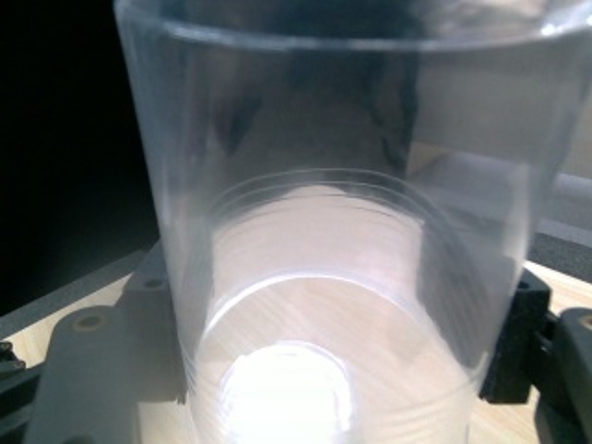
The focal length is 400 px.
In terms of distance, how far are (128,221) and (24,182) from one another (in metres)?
0.207

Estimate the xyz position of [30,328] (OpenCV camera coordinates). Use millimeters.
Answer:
(-309, 124, 453)

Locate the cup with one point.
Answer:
[352, 230]

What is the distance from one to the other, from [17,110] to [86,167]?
147mm

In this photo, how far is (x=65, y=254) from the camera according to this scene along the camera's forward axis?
77.5 cm

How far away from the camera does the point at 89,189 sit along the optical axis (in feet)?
2.558

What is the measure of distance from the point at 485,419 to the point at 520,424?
0.077 feet

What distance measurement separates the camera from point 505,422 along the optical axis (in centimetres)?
30.3

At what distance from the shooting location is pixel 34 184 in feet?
2.335

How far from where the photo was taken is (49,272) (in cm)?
76.2

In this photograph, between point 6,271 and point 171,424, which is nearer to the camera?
point 171,424

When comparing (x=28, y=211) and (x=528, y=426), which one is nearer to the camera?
(x=528, y=426)

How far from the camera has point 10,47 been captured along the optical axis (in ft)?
2.132

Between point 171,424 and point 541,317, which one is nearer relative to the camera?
point 541,317

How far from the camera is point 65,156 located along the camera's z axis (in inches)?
29.00

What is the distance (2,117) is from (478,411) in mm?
798

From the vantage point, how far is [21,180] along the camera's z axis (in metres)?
0.696

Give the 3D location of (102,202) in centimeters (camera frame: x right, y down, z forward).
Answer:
(-39.3, -4.0, 80.2)
